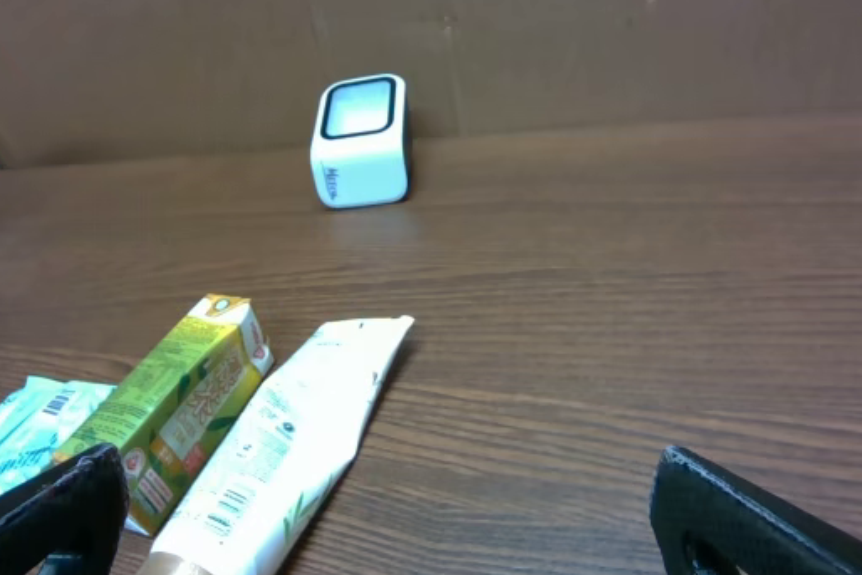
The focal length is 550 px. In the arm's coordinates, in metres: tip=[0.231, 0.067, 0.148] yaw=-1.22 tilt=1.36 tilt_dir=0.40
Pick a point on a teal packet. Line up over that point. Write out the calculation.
Teal packet: at (0, 456)
Spot straight below the gripper: below the image
Error right in the image ~ -0.261 m
Error up in the image ~ 0.133 m
Image right, in the arm's axes = (cos(yaw), sin(yaw)) = (cos(-1.22), sin(-1.22)) = (0.344, -0.939)
Image up, in the arm's axes = (-sin(yaw), cos(yaw)) = (0.939, 0.344)
Move = error right * image right + error up * image up = -0.261 * (0.344, -0.939) + 0.133 * (0.939, 0.344) = (0.035, 0.291) m
Goal = tip + move = (0.231, 0.067) + (0.035, 0.291) = (0.266, 0.358) m
Length of the move = sqrt(0.035**2 + 0.291**2) = 0.293 m
Lined up before the move (within 0.02 m)? 0.293 >= 0.02, so no
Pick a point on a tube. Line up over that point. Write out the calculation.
Tube: at (284, 455)
Spot straight below the gripper: below the image
Error right in the image ~ -0.080 m
Error up in the image ~ 0.108 m
Image right, in the arm's axes = (cos(yaw), sin(yaw)) = (cos(-1.22), sin(-1.22)) = (0.344, -0.939)
Image up, in the arm's axes = (-sin(yaw), cos(yaw)) = (0.939, 0.344)
Move = error right * image right + error up * image up = -0.080 * (0.344, -0.939) + 0.108 * (0.939, 0.344) = (0.074, 0.112) m
Goal = tip + move = (0.231, 0.067) + (0.074, 0.112) = (0.305, 0.179) m
Length of the move = sqrt(0.074**2 + 0.112**2) = 0.134 m
Lined up before the move (within 0.02 m)? 0.134 >= 0.02, so no
